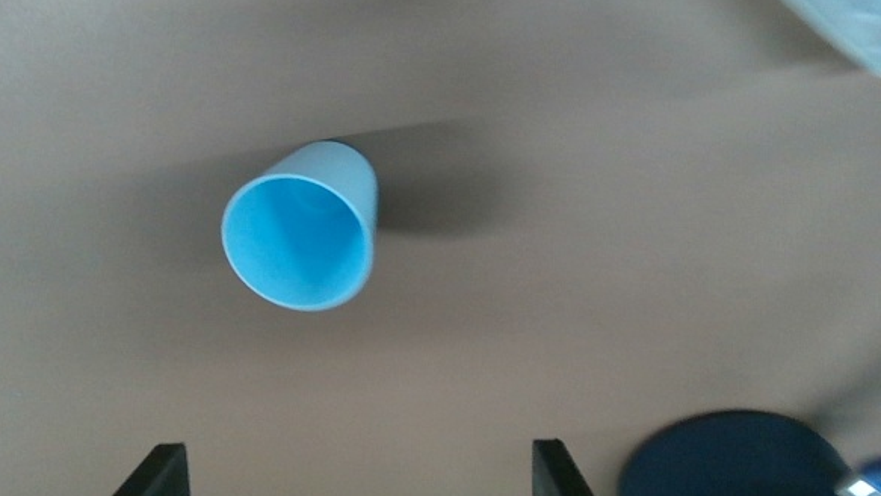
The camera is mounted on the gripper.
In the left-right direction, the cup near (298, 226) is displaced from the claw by 5.1 centimetres to the left.
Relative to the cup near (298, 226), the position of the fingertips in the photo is lower.
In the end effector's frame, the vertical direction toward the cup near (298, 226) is up.
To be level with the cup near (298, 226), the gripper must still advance 20.7 centimetres.
